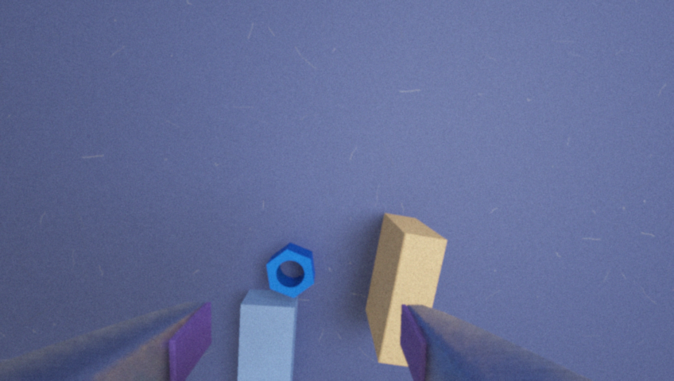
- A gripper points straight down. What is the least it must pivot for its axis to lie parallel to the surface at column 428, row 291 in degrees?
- around 90°
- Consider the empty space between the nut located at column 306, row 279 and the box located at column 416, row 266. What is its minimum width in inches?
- around 2.1in
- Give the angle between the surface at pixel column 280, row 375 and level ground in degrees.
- around 0°
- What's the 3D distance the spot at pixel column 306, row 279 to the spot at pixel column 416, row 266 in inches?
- around 3.9in
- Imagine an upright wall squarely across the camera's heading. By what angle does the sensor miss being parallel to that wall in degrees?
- around 83°
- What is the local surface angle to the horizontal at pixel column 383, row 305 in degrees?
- around 90°
